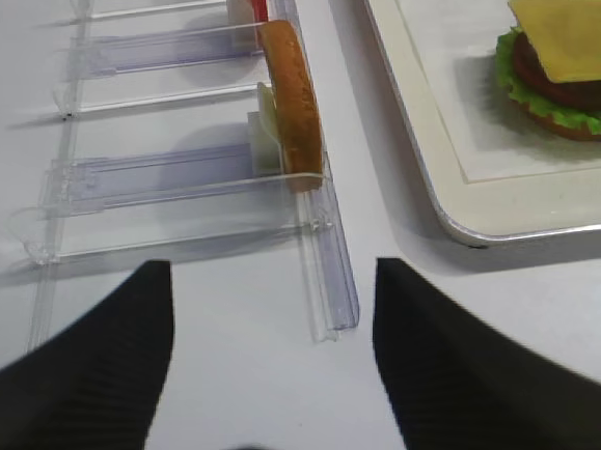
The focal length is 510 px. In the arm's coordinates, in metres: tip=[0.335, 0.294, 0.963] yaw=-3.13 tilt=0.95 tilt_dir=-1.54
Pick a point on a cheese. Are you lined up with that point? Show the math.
Cheese: pixel (561, 25)
Where the gripper would land if lowered vertically: (279, 408)
Gap right in the image ≈ 0.187 m
Gap up in the image ≈ 0.218 m
Image right, in the arm's axes = (cos(yaw), sin(yaw)) = (cos(-3.13), sin(-3.13)) = (-1.000, -0.012)
Image up, in the arm's axes = (-sin(yaw), cos(yaw)) = (0.012, -1.000)
Move = gap right · image right + gap up · image up = 0.187 · (-1.000, -0.012) + 0.218 · (0.012, -1.000) = (-0.184, -0.220) m
Goal = tip + move = (0.335, 0.294) + (-0.184, -0.220) = (0.151, 0.074) m
Length of the move = √((-0.184)² + (-0.220)²) = 0.287 m
Lined up (within 0.02 m)? 0.287 ≥ 0.02, so no
